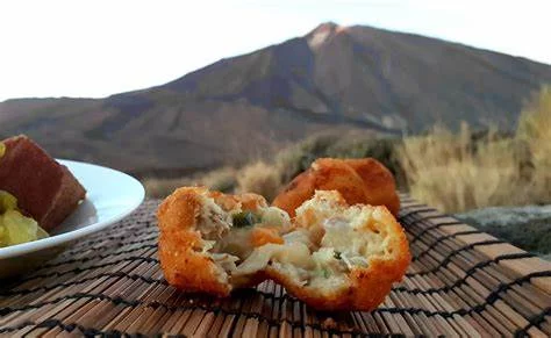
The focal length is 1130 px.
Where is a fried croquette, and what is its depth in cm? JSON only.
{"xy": [283, 246], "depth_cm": 36.1}
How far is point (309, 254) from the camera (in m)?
0.363
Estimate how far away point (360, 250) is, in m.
0.363
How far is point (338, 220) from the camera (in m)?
0.370
